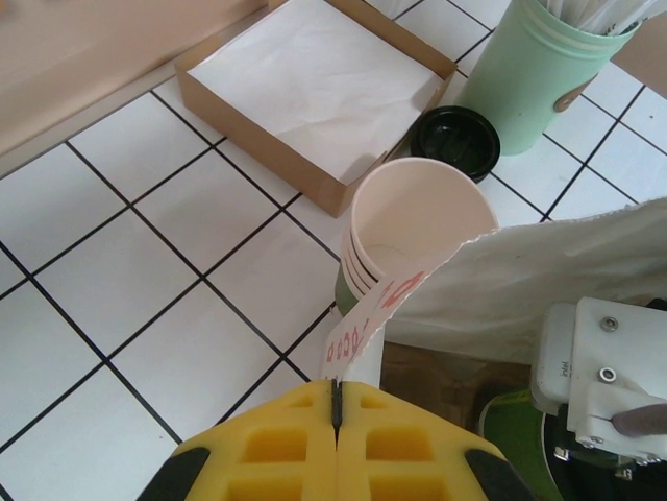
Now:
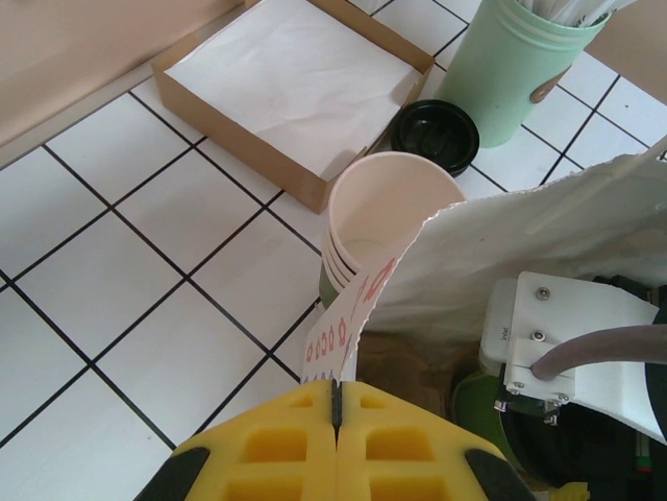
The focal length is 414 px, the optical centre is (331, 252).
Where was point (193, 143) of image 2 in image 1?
[213, 143]
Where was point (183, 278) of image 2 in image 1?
[199, 277]
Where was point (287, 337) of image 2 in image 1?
[301, 341]
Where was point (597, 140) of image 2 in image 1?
[620, 150]
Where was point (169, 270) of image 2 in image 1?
[185, 270]
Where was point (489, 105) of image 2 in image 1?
[511, 113]
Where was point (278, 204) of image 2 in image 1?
[296, 206]
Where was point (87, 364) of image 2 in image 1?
[101, 361]
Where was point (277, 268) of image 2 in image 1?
[293, 271]
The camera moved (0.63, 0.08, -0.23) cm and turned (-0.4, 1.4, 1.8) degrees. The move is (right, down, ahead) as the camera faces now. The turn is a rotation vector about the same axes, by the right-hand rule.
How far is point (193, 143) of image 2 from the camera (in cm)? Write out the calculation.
Match in image 1: (213, 143)
Lens distortion: small
Corrected for the turn = (213, 143) rotated by (0.4, -1.4, -1.8) degrees = (198, 143)
Disparity in x = 198 − 193 = 5 px, too small to triangulate
Depth by eye ≈ 41.9 cm
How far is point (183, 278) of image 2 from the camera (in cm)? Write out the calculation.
Match in image 1: (199, 277)
Lens distortion: small
Corrected for the turn = (199, 277) rotated by (0.4, -1.4, -1.8) degrees = (189, 279)
Disparity in x = 189 − 183 = 6 px, too small to triangulate
Depth by eye ≈ 36.4 cm
